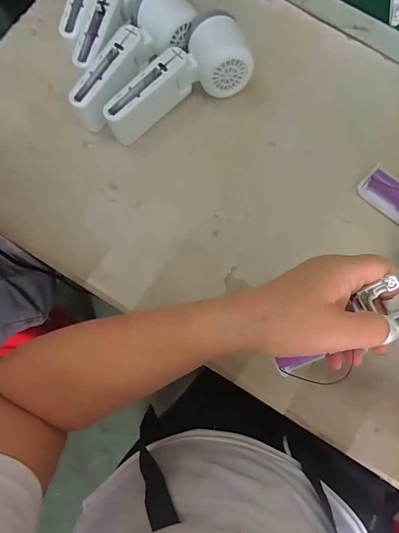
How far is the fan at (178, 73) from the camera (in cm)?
37.1
